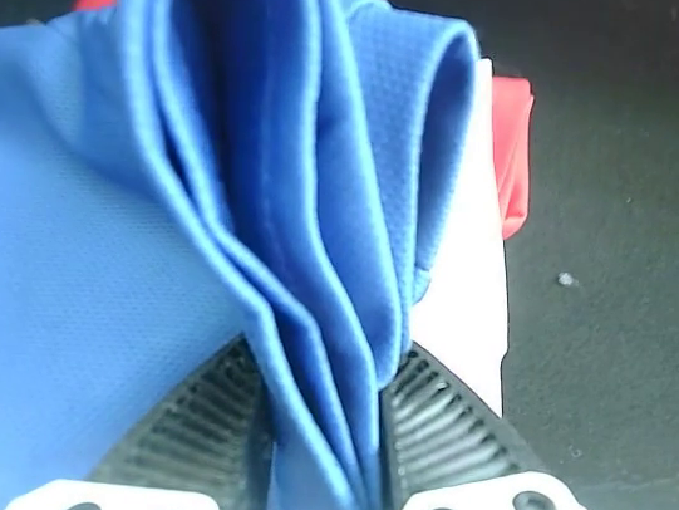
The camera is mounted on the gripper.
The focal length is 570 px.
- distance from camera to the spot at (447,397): 4 inches
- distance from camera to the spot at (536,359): 11 inches
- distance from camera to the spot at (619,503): 11 inches
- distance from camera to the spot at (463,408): 4 inches
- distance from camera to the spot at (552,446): 11 inches
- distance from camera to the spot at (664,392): 12 inches
